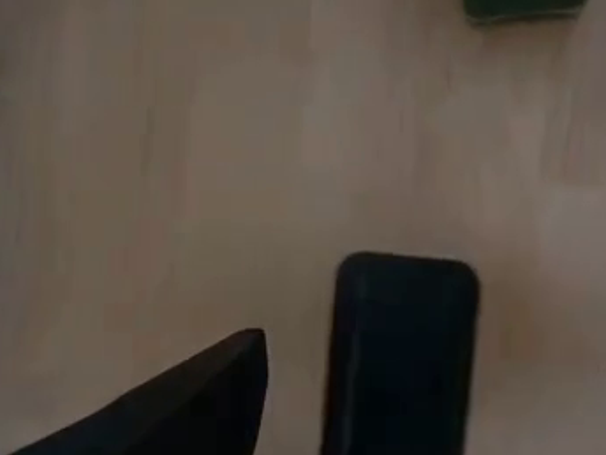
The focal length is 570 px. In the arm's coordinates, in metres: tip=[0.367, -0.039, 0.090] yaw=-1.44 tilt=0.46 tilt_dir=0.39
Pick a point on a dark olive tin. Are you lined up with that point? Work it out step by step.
Dark olive tin: at (399, 385)
Spot straight below the gripper: (452, 338)
Error right in the picture ≈ -0.018 m
Error up in the picture ≈ -0.016 m
Picture right, in the arm's axes = (cos(yaw), sin(yaw)) = (cos(-1.44), sin(-1.44)) = (0.130, -0.991)
Picture up, in the arm's axes = (-sin(yaw), cos(yaw)) = (0.991, 0.130)
Move = error right * picture right + error up * picture up = -0.018 * (0.130, -0.991) + (-0.016) * (0.991, 0.130) = (-0.018, 0.016) m
Target = tip + move = (0.367, -0.039) + (-0.018, 0.016) = (0.349, -0.023) m
Distance to move = sqrt((-0.018)^2 + 0.016^2) = 0.024 m
Lined up (within 0.02 m)? 0.024 >= 0.02, so no
